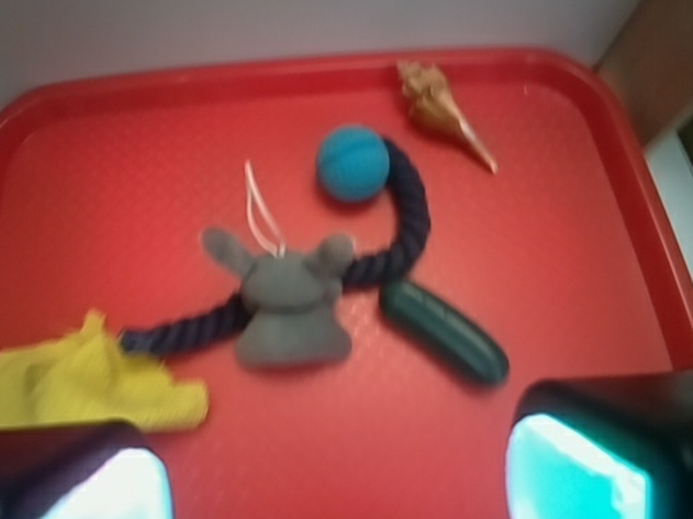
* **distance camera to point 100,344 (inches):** 8.5
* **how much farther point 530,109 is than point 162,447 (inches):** 3.0
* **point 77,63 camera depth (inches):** 10.7
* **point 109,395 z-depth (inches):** 7.9
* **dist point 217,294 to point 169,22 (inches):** 6.3
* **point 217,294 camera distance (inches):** 9.6
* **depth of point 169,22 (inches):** 10.1
